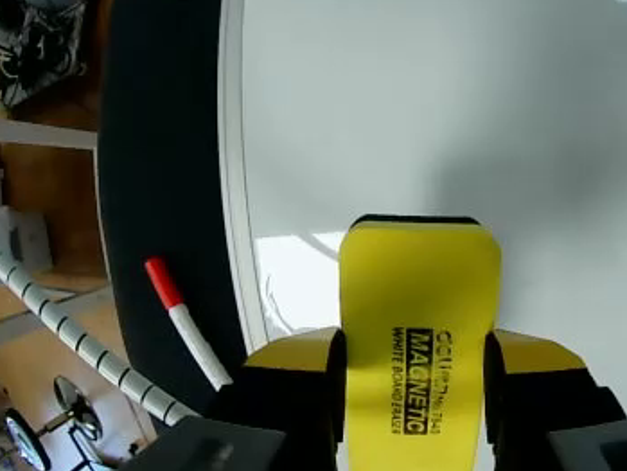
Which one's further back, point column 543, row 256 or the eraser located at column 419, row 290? point column 543, row 256
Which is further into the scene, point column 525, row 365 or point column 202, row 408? point column 202, row 408
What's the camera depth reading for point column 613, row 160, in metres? 0.169 meters
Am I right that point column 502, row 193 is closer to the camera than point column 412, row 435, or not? no
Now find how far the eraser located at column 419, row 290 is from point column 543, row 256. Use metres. 0.136 meters
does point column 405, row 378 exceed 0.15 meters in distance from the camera no
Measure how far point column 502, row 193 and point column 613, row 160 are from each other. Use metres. 0.076 meters
